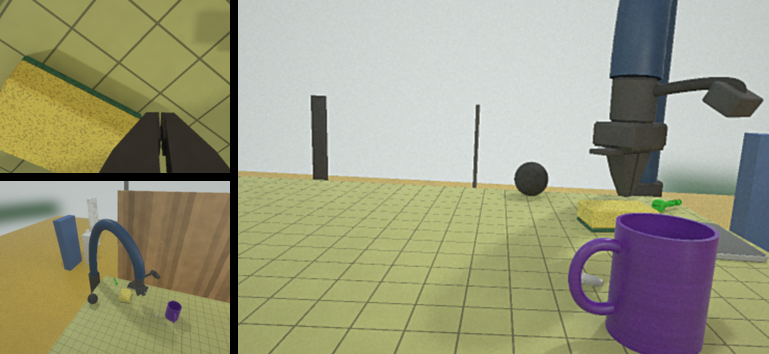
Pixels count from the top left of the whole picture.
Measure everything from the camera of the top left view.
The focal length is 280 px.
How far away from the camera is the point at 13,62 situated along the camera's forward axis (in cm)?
21.5

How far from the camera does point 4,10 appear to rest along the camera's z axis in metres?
0.192

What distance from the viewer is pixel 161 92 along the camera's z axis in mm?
218

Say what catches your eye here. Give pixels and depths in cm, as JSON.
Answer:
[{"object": "sponge", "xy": [56, 122], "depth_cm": 20.1}]

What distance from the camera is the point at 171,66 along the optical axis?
20.4 cm

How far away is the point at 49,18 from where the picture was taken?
7.54 inches

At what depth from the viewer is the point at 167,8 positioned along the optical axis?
0.179m

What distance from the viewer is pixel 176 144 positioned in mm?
123
